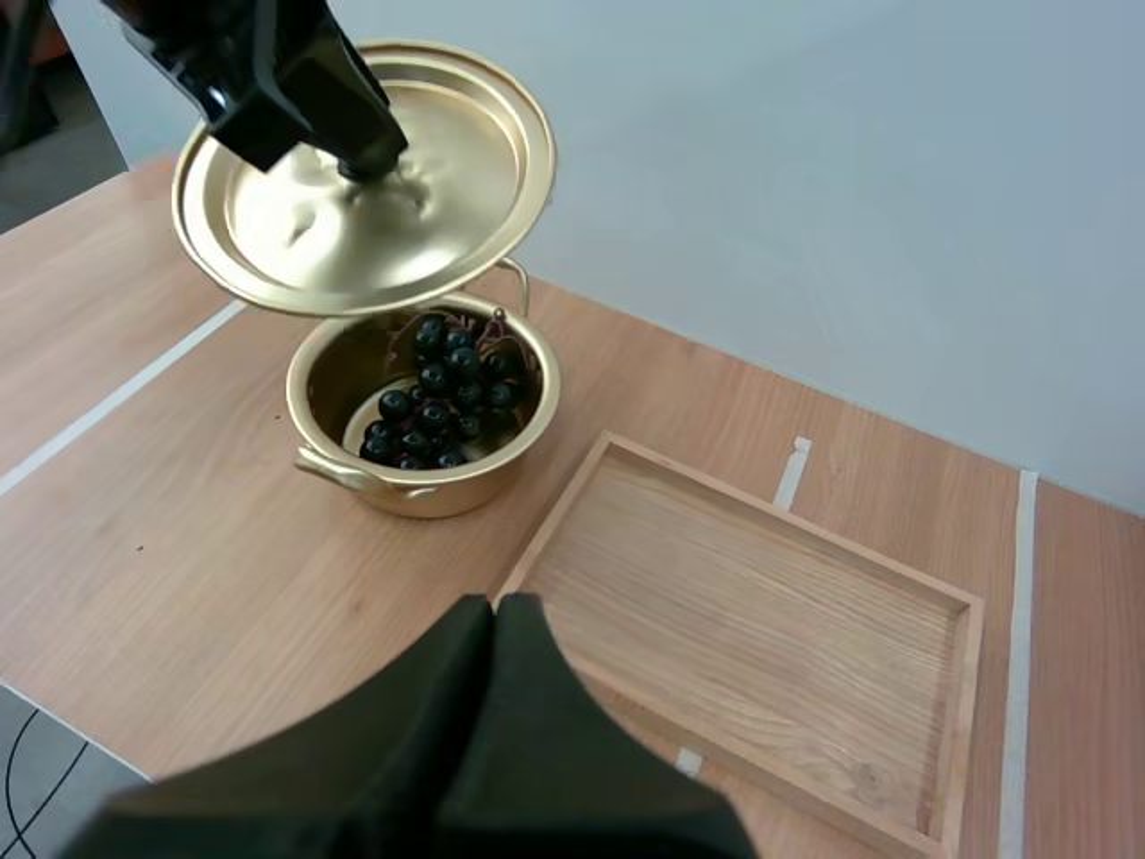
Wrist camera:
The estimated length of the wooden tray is 0.259 m.
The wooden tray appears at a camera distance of 0.404 m.
